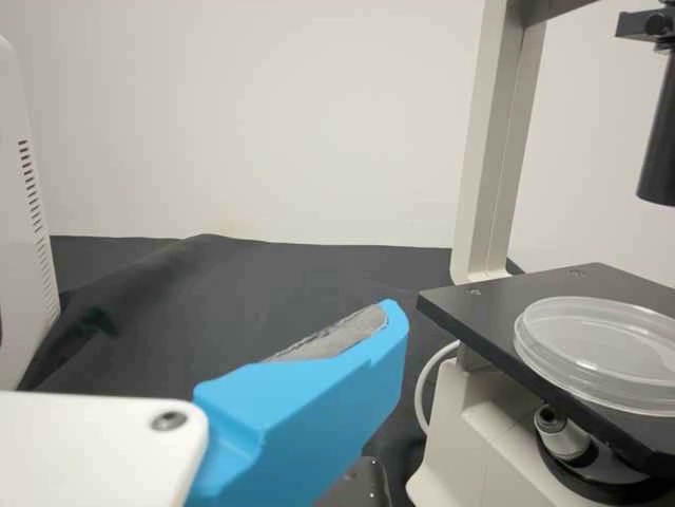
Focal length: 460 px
How far off is the spot at (36, 17) from the spot at (129, 72)? Use millimetres. It comes to 147 mm.
Is the spot at (667, 321) located more distant from the camera compared to the spot at (36, 17)? No
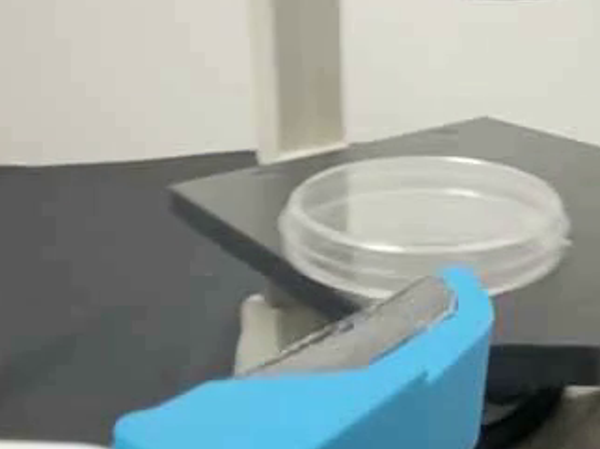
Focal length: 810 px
How far off is the spot at (49, 129) from the spot at (293, 230)? Use millimetres. It comes to 596 mm.
Is the spot at (107, 420) located more distant from the camera compared to the spot at (21, 198)? No
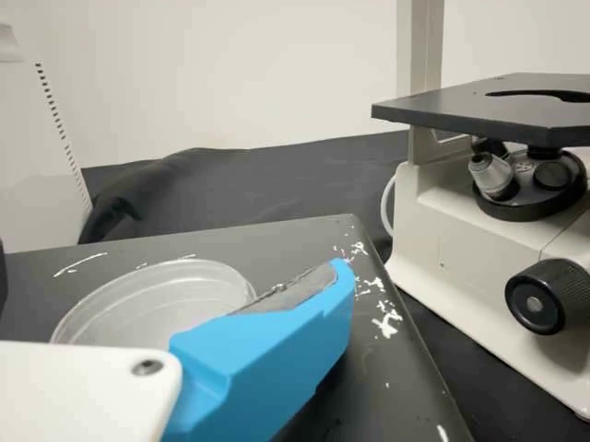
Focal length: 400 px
How far off is the spot at (513, 304) from the spot at (421, 122)? Use millimetres. It comes to 136 mm.
Is the spot at (402, 109) located more distant from the camera compared to the spot at (229, 80)? No
